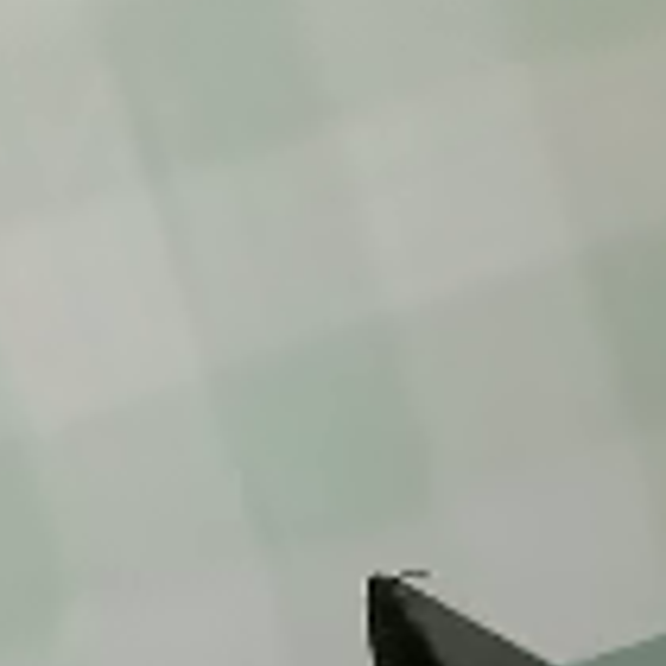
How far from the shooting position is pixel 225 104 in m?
0.30

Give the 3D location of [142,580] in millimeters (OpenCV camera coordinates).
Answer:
(-38, 50, 305)

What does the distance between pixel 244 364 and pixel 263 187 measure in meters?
0.04

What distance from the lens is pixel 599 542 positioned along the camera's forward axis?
316mm

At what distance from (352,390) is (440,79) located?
2.53 inches

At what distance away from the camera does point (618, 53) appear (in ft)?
1.03

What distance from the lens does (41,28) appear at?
0.984ft

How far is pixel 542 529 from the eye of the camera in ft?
1.03

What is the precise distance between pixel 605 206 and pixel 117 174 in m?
0.10

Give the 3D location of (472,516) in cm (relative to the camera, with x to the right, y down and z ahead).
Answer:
(2.8, 3.7, 31.3)

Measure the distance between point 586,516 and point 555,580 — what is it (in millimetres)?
14

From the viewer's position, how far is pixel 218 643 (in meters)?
0.31

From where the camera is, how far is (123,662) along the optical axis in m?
0.30

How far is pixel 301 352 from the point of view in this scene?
1.010 ft

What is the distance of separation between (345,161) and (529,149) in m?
0.04

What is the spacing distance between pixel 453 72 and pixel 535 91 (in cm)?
1.7

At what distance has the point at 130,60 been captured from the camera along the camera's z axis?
0.30m

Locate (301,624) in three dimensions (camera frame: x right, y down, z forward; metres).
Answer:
(-0.006, 0.059, 0.309)
